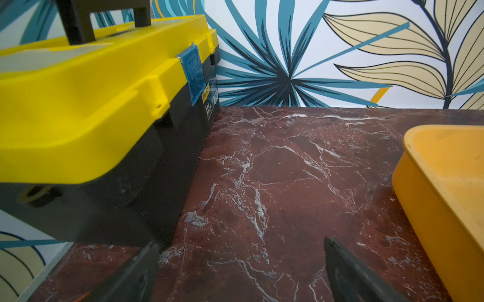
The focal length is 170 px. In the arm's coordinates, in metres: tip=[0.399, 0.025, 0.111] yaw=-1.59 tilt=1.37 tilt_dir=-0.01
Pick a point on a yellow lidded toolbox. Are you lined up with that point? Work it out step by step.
Yellow lidded toolbox: at (91, 104)
Going straight down, the gripper lands at: (245, 297)
Offset right in the picture ≈ -0.087 m
Offset up in the picture ≈ 0.051 m
Picture right, in the arm's axes = (cos(yaw), sin(yaw)) = (cos(-1.59), sin(-1.59)) = (-0.019, -1.000)
Picture up, in the arm's axes = (-sin(yaw), cos(yaw)) = (1.000, -0.019)
Move = offset right * picture right + offset up * picture up = -0.087 * (-0.019, -1.000) + 0.051 * (1.000, -0.019) = (0.053, 0.086) m
New position = tip + move = (0.399, 0.025) + (0.053, 0.086) = (0.452, 0.111) m
Length of the move = sqrt(0.053^2 + 0.086^2) = 0.101 m
Lined up (within 0.02 m)? 0.101 >= 0.02, so no
